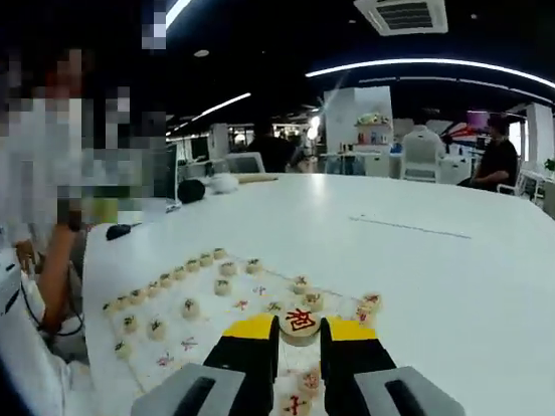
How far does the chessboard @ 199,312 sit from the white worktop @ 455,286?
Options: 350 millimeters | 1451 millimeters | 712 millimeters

350 millimeters

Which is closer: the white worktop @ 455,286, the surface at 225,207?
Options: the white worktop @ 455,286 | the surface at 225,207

the white worktop @ 455,286

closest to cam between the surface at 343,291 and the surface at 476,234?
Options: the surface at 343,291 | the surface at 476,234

the surface at 343,291

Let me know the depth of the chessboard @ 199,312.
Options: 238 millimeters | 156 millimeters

238 millimeters

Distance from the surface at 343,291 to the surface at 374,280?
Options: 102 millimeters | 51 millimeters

51 millimeters

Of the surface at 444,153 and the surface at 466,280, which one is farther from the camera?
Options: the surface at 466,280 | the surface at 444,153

the surface at 444,153

